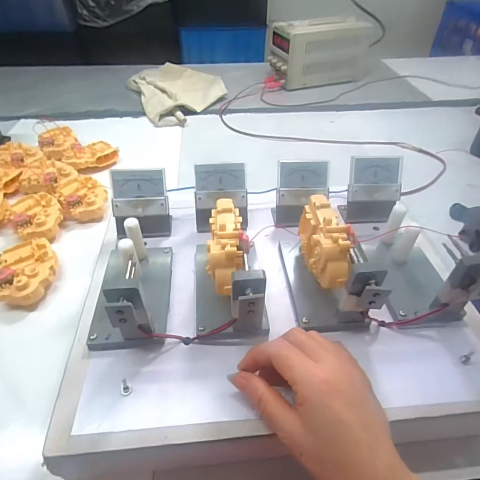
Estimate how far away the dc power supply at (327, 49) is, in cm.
99.8
